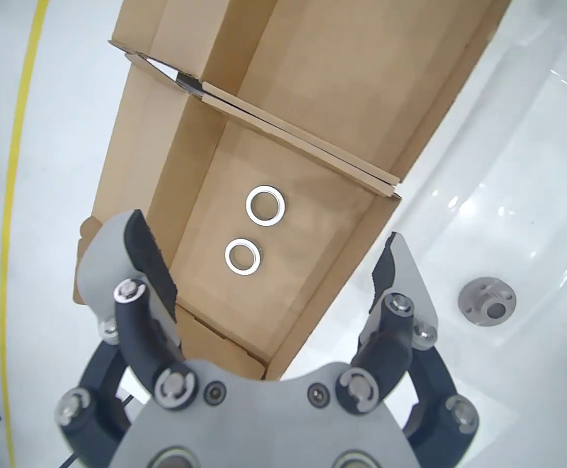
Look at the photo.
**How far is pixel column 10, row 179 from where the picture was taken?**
131.6 centimetres

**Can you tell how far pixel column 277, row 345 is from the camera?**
34.6 centimetres

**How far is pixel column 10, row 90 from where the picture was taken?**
116.3 centimetres

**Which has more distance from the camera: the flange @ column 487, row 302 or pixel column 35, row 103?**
Pixel column 35, row 103

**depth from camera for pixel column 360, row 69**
25.3 centimetres

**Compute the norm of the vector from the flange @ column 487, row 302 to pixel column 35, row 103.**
198.3 centimetres

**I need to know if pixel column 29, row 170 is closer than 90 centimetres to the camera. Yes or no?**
No

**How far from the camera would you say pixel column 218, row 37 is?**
22.0 centimetres

